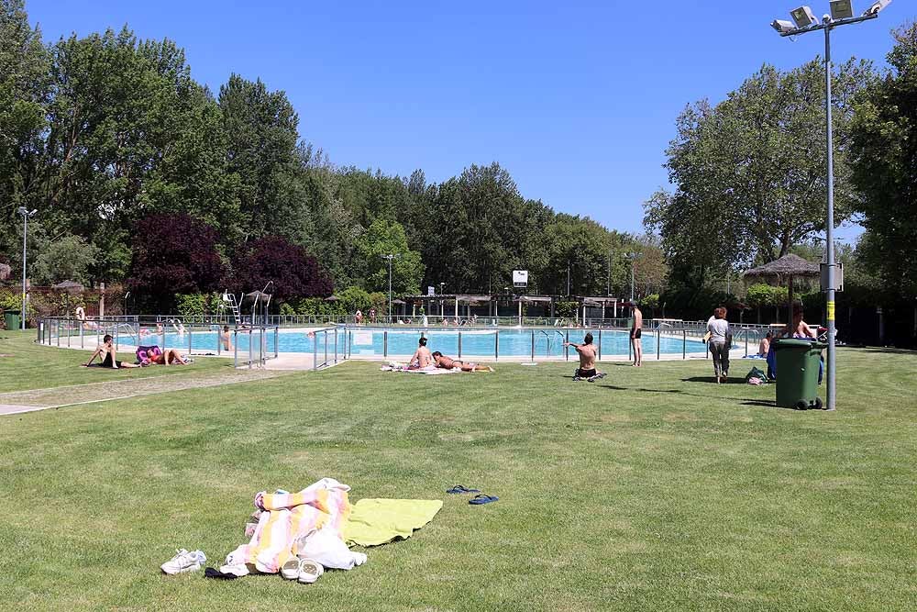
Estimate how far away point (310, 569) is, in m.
5.05
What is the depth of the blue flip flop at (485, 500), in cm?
687.1
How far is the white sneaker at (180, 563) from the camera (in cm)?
507.8
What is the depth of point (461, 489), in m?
7.23
